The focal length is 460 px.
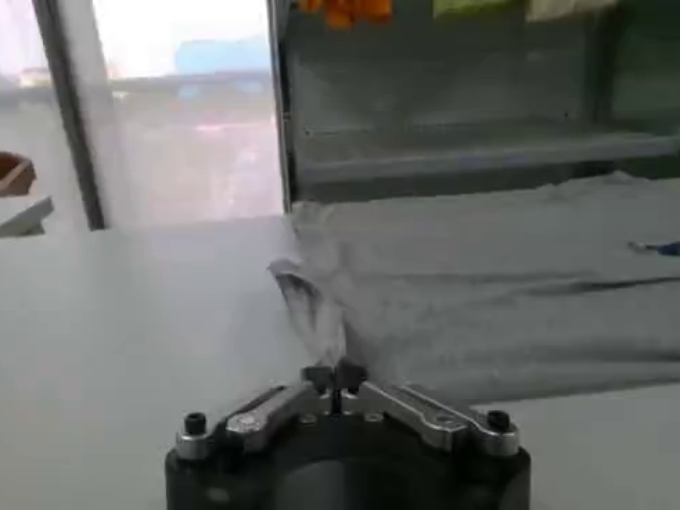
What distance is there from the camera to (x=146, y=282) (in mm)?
344

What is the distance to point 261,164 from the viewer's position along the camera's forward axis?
5.176 feet

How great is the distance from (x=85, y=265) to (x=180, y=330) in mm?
162

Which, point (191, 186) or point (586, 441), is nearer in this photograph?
point (586, 441)

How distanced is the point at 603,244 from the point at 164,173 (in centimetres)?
149.2

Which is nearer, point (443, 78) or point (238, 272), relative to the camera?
point (238, 272)

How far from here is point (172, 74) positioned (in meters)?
1.463

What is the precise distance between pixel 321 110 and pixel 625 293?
1177mm

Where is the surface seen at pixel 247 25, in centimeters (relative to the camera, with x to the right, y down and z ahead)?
(-29.3, -71.8, 141.8)

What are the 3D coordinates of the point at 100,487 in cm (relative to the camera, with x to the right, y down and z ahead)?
(-9.6, 9.3, 17.3)

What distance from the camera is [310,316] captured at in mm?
273

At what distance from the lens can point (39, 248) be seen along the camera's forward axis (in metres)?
0.420

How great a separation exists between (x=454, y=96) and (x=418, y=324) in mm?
1284

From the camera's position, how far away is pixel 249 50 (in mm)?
1444

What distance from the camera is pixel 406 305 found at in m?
0.286

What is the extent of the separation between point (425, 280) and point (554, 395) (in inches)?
4.58

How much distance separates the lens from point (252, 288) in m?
0.329

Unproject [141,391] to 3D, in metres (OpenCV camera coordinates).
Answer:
(-0.102, 0.070, 0.226)

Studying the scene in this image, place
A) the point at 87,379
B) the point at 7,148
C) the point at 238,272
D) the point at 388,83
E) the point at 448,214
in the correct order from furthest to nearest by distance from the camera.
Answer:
the point at 7,148, the point at 388,83, the point at 448,214, the point at 238,272, the point at 87,379

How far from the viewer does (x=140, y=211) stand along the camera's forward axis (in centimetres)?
162.6

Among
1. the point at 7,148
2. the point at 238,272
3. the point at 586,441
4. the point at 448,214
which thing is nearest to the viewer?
the point at 586,441

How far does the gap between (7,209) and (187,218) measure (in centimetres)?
109.2

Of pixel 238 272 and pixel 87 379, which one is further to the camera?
pixel 238 272
